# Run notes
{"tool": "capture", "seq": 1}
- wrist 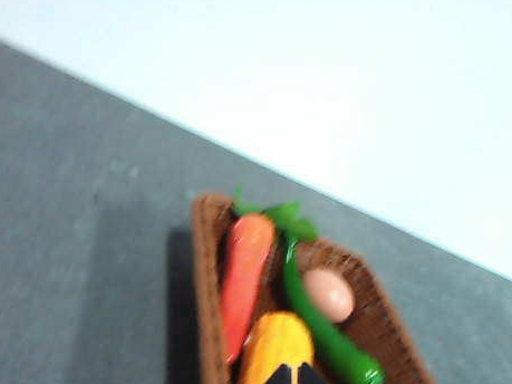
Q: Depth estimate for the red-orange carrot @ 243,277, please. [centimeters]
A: Roughly 39.9 cm.
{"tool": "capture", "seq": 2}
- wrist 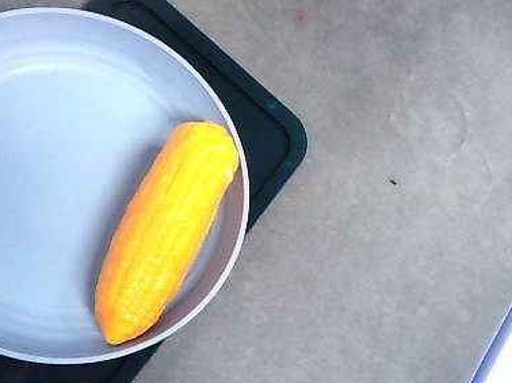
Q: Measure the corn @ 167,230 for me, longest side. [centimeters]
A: Roughly 14.0 cm.
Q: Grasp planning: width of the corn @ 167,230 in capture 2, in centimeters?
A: Roughly 4.7 cm.
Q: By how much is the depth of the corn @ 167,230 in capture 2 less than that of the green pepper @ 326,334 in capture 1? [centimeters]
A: 8.3 cm.
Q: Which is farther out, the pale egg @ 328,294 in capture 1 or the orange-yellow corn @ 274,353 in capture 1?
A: The pale egg.
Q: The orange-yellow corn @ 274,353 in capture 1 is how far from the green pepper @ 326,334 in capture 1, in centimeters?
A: Roughly 10.3 cm.
